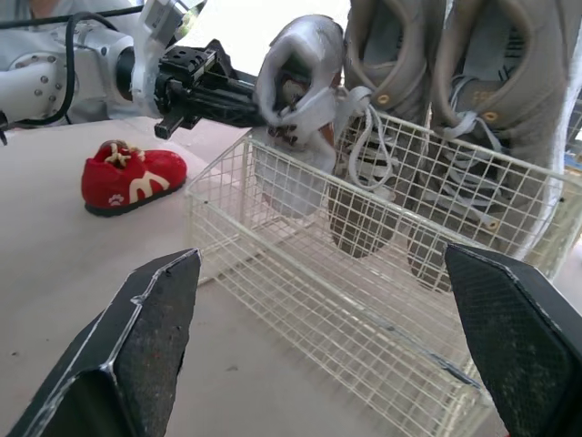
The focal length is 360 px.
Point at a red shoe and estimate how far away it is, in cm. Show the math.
Pixel: (124, 177)
Edge pixels: (82, 178), (185, 178)
Span in the image = 185 - 82 = 103 px
Real span ≈ 12.4 cm
Distance from the camera = focal length × real span / span in the image = 360 × 12.4 / 103 = 43.3 cm
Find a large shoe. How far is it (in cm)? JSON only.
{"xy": [391, 34], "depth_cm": 28.2}
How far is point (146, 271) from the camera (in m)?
0.078
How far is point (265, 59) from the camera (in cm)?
26.0
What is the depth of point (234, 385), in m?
0.273
